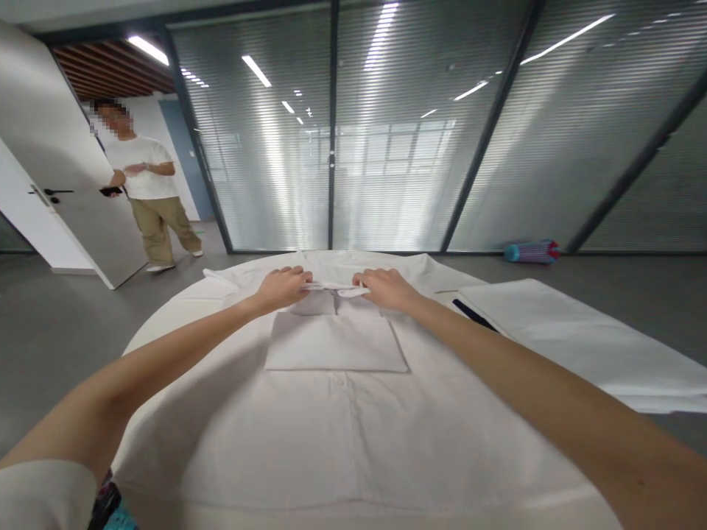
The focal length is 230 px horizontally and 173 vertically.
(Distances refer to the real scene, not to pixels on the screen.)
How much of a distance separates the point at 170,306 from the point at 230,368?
0.891 feet

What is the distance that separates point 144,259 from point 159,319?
8.815ft

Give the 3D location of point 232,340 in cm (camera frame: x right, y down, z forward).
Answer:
(-21.8, 18.1, 38.4)

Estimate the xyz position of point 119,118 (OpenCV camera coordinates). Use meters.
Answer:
(-1.507, -1.279, 1.211)

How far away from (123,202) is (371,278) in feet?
11.075

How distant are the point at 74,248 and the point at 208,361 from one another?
2.399 meters

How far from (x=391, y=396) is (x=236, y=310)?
26.4 cm

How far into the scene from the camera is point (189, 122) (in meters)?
1.517

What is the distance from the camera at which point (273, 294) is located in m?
0.369

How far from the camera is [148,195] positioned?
5.471ft

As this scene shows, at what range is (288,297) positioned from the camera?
39.1 cm

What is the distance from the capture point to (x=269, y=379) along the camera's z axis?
1.075 ft

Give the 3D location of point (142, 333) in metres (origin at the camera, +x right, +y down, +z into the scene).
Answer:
(-0.415, 0.183, 0.381)

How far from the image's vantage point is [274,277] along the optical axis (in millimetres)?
402

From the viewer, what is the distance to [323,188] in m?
4.750

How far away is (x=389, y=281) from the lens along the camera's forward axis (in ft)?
1.371

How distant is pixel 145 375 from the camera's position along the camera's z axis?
20.4 cm
